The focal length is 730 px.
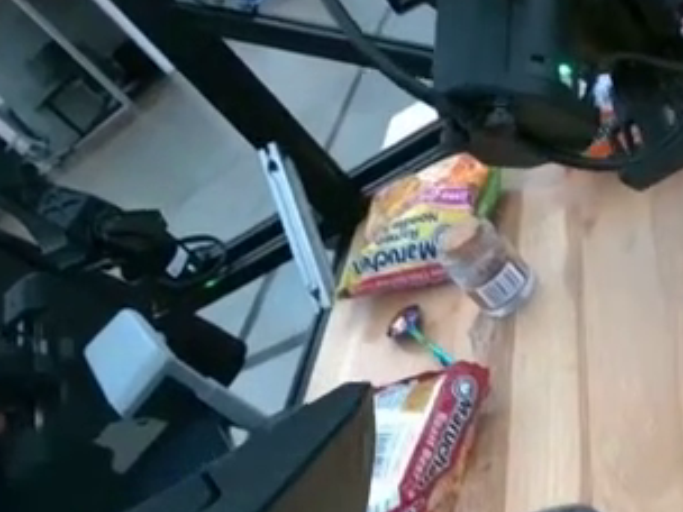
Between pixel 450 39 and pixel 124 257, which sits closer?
pixel 450 39

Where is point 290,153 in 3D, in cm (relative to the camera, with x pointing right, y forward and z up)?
(-4.0, 65.7, 8.8)

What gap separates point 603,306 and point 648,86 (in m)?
0.12

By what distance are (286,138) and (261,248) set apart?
0.17 meters

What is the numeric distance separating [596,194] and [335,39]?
0.24 meters

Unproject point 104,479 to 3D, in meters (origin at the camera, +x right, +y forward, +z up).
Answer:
(-0.409, 1.357, -0.396)

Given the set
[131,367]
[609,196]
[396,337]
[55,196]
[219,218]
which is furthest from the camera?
[219,218]

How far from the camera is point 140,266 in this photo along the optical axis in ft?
2.65

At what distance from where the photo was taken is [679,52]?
0.35 metres

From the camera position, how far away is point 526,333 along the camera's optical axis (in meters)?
0.42

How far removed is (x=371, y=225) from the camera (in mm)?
592

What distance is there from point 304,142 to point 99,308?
0.67 metres

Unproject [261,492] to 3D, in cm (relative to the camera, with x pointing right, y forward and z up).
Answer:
(-0.7, 7.1, -2.3)

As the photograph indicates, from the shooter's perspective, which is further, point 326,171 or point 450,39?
point 326,171

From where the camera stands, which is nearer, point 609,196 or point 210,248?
point 609,196

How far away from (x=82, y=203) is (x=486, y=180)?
1.433ft

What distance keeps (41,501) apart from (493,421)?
1.08 m

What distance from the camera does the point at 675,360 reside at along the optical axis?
326 millimetres

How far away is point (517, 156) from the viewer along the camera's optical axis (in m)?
0.31

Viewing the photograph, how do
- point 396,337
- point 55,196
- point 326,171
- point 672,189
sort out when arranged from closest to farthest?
point 672,189 → point 396,337 → point 326,171 → point 55,196

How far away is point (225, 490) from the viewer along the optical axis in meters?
0.07

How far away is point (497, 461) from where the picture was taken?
14.34 inches

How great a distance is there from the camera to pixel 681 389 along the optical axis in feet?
1.02
